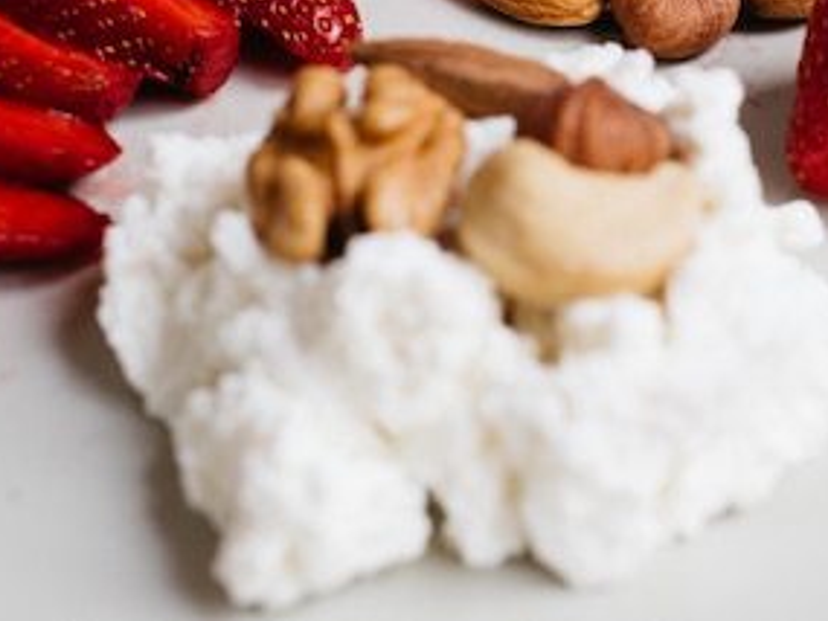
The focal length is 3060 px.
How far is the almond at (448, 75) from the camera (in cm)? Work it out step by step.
Edge pixels: (352, 46), (542, 99)
True size ≈ 2.3 cm
Size in the image = √((542 - 352)² + (99 - 46)²) = 197 px
Distance = focal length × true size / size in the image = 3060 × 2.3 / 197 = 35.7 cm
